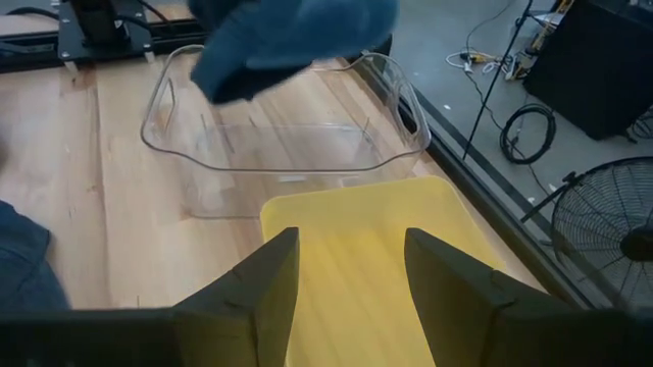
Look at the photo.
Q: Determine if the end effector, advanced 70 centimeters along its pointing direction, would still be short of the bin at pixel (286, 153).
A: No.
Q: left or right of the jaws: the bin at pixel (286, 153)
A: Left, I think.
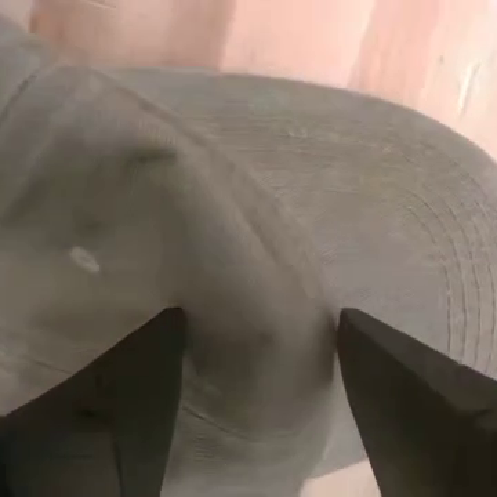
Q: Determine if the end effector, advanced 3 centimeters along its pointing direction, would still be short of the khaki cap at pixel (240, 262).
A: No.
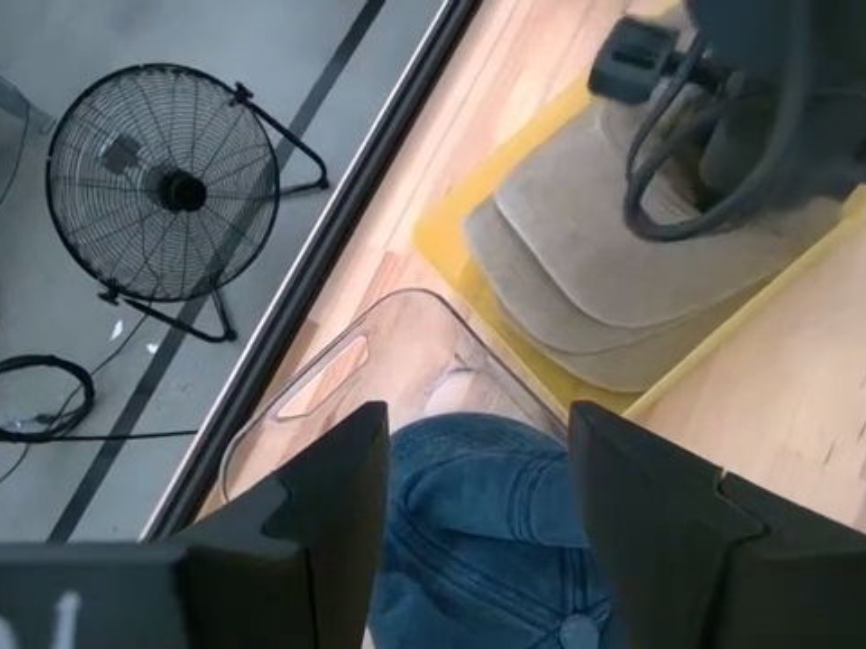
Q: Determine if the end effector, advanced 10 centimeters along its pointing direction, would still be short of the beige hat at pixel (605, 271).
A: Yes.
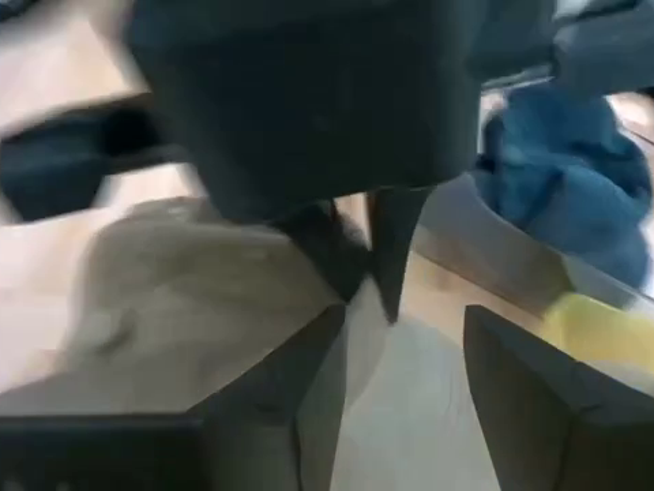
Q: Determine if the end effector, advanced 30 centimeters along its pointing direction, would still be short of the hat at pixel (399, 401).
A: No.
